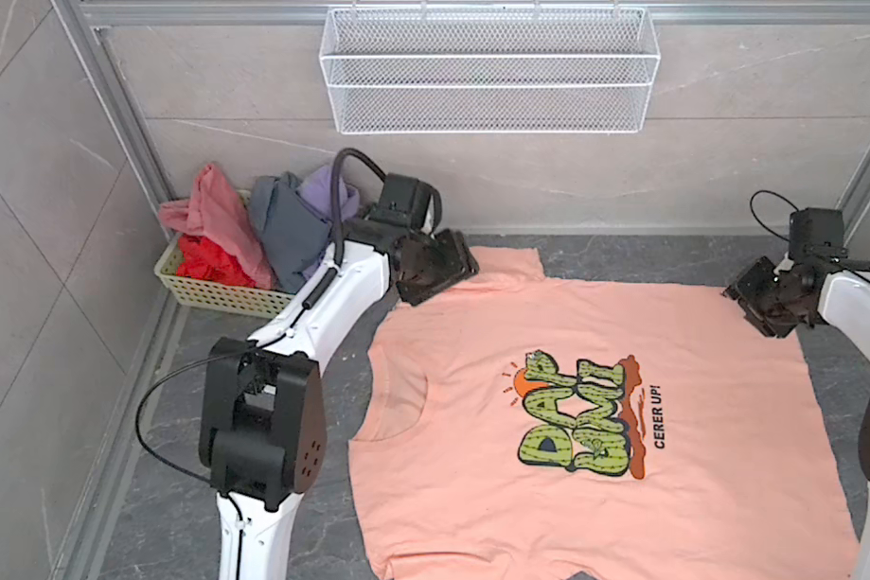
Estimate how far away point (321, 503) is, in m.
0.913
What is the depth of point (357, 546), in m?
0.877
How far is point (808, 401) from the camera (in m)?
1.006
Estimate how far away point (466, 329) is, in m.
1.097
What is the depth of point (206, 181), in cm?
110.1
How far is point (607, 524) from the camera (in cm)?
90.7
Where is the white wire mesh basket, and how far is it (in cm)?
(387, 79), 89.7 cm
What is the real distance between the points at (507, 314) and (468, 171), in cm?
25.4
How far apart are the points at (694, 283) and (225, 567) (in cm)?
84.5
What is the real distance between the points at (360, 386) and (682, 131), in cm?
64.4
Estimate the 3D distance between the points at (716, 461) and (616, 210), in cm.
47.4
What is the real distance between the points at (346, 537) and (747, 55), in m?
0.874
